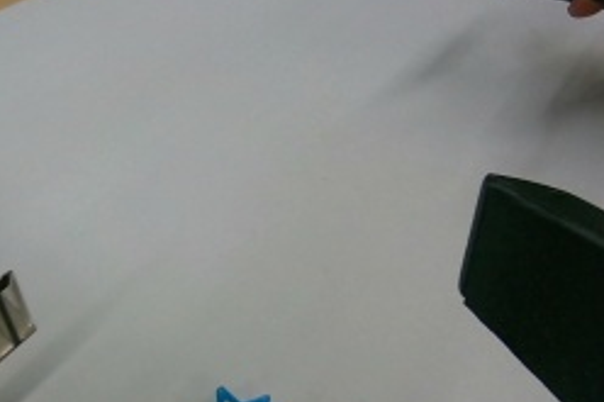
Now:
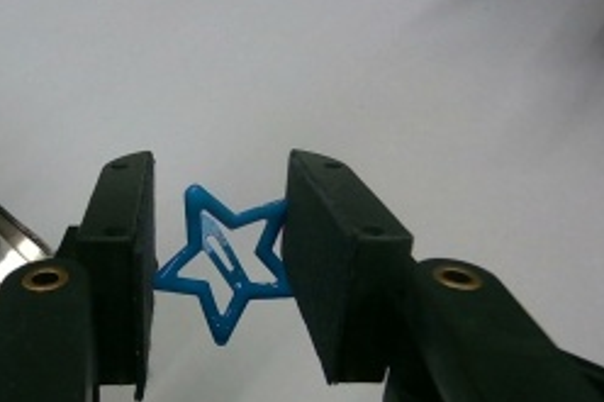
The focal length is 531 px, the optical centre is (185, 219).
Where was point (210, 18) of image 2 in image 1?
[183, 104]
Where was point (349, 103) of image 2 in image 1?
[315, 172]
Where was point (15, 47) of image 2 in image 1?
[0, 133]
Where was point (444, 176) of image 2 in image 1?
[410, 235]
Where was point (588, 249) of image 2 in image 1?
hidden
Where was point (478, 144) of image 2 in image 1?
[441, 205]
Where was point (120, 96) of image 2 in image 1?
[96, 172]
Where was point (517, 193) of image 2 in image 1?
hidden
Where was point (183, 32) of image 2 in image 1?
[158, 117]
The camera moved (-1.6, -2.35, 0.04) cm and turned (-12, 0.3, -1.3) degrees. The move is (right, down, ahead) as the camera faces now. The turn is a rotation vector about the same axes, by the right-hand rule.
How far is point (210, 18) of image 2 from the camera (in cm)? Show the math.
Match in image 1: (183, 104)
Lens distortion: small
Without the rotation = (183, 104) rotated by (12, -0.3, 1.3) degrees = (184, -20)
Parallax in y = -20 − 18 = -38 px
Pixels from centre = -20 − 219 = -239 px
Depth = (focal length × move down − pixels from centre × move ahead) / parallax = (531 × (-2.35) − (-239) × 0.04) / (-38) = (-1247.85 − (-9.56)) / (-38) = -1238.29 / (-38) = 32.6 cm
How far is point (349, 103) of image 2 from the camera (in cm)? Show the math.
Match in image 1: (315, 172)
Lens distortion: small
Without the rotation = (315, 172) rotated by (12, -0.3, 1.3) degrees = (320, 59)
Parallax in y = 59 − 103 = -44 px
Pixels from centre = 59 − 219 = -160 px
Depth = (focal length × move down − pixels from centre × move ahead) / parallax = (531 × (-2.35) − (-160) × 0.04) / (-44) = (-1247.85 − (-6.4)) / (-44) = -1241.45 / (-44) = 28.2 cm
